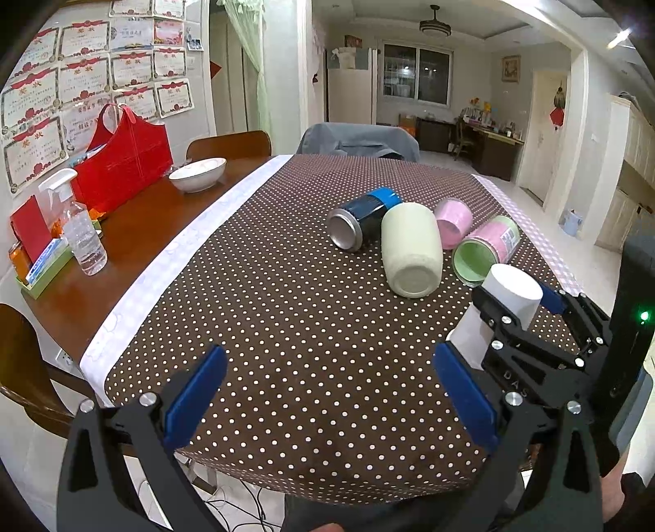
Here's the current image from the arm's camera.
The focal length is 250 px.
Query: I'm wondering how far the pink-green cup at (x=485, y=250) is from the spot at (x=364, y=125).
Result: Roughly 89.2 cm
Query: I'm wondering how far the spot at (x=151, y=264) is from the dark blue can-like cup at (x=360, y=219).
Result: Roughly 33.2 cm
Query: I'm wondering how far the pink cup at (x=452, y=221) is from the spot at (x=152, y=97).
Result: Roughly 133.0 cm
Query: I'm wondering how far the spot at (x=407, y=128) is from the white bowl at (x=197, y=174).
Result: Roughly 462.9 cm
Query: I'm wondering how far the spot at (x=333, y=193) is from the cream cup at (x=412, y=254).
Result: Roughly 31.3 cm
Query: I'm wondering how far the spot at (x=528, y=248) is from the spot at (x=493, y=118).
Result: Roughly 493.5 cm
